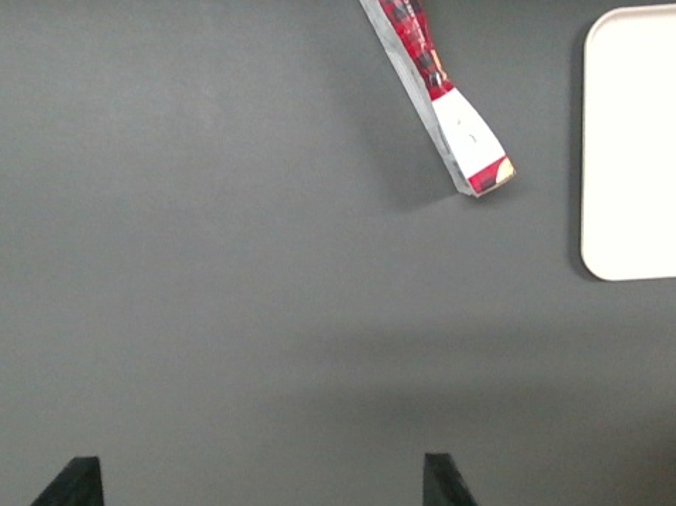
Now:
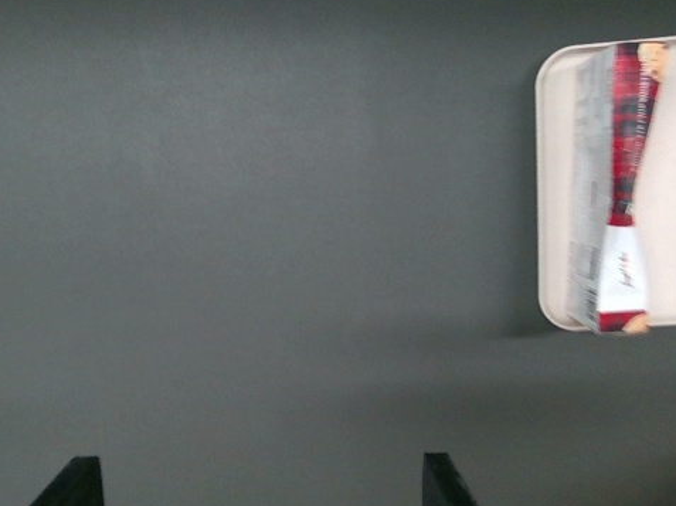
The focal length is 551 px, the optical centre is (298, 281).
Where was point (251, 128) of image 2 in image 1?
[312, 80]
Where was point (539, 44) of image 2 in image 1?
[587, 6]
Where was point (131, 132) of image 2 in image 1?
[192, 82]
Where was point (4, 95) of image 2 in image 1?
[64, 42]
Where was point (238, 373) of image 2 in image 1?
[292, 321]
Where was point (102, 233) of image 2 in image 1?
[160, 181]
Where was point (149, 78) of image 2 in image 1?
[212, 28]
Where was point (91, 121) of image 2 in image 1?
[152, 69]
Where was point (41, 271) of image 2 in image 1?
[97, 219]
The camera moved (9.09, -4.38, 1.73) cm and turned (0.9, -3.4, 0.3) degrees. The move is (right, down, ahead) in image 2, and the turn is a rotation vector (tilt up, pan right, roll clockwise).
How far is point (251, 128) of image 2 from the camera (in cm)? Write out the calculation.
Match in image 1: (312, 80)
Lens distortion: small
Corrected for the turn = (312, 80) rotated by (-0.9, 3.4, -0.3) degrees = (344, 89)
Parallax in x = 344 − 251 = 93 px
Pixels from centre = 344 − 298 = 46 px
Depth = (focal length × move right − pixels from centre × move ahead) ÷ parallax = (551 × 9.09 − 46 × 1.73) ÷ 93 = (5008.59 − 79.58) ÷ 93 = 4929.01 ÷ 93 = 53.0 cm
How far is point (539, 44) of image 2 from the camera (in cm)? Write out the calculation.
Match in image 1: (587, 6)
Lens distortion: small
Corrected for the turn = (587, 6) rotated by (-0.9, 3.4, -0.3) degrees = (626, 6)
Parallax in x = 626 − 539 = 87 px
Pixels from centre = 626 − 298 = 328 px
Depth = (focal length × move right − pixels from centre × move ahead) ÷ parallax = (551 × 9.09 − 328 × 1.73) ÷ 87 = (5008.59 − 567.44) ÷ 87 = 4441.15 ÷ 87 = 51.0 cm
